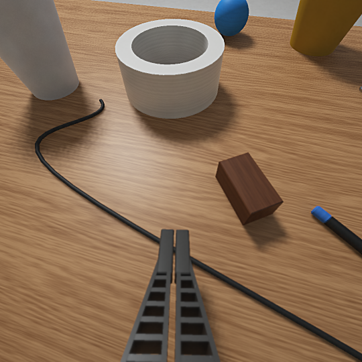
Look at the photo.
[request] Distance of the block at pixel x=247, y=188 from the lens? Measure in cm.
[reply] 14.8 cm
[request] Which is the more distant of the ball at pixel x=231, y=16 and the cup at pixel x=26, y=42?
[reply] The ball
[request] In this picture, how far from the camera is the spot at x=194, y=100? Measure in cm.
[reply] 20.6 cm
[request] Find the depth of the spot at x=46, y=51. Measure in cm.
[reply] 19.6 cm
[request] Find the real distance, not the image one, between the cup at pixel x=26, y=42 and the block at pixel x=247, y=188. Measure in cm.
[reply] 22.5 cm
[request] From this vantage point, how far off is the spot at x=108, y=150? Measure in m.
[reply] 0.197 m
